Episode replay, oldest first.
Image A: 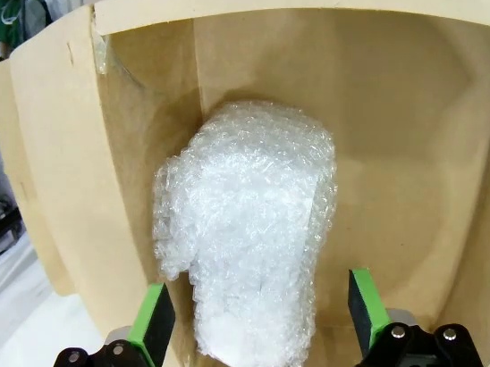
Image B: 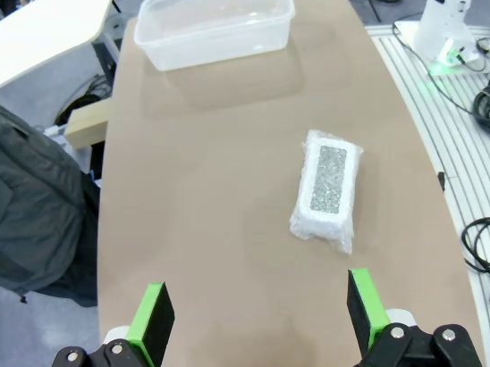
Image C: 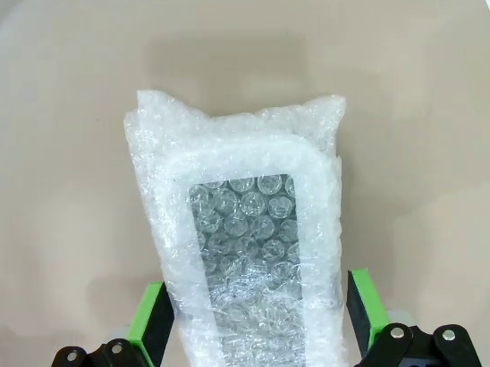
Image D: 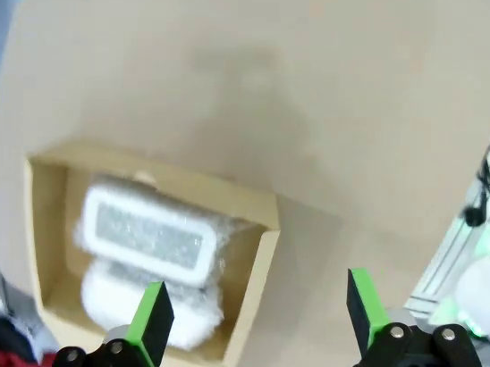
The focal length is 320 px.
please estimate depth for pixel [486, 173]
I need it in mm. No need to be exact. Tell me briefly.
I'd estimate 433 millimetres.
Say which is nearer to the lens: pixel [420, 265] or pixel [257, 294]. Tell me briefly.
Pixel [257, 294] is closer.
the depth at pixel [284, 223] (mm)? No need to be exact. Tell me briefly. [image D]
I'd say 355 millimetres.
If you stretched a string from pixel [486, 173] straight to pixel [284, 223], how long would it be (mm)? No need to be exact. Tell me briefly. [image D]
roughly 369 millimetres
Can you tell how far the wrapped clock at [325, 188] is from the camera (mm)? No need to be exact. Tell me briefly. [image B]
It's roughly 452 millimetres from the lens.
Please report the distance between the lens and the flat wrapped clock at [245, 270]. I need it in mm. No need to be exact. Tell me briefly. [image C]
It's about 131 millimetres away.
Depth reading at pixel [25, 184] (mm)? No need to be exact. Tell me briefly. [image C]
Close to 182 millimetres.
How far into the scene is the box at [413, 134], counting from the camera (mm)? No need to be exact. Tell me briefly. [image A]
It's about 167 millimetres away.
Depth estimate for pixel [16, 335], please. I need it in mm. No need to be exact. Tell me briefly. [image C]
Pixel [16, 335] sits about 225 millimetres away.
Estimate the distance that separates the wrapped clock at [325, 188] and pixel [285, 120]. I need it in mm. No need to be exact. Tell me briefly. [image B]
I get 180 millimetres.
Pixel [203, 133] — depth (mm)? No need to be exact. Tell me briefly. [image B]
Its depth is about 591 millimetres.
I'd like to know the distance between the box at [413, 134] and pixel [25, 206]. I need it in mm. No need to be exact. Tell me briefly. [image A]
Approximately 303 millimetres.
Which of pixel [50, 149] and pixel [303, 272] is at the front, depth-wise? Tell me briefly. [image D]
Pixel [50, 149] sits closer.
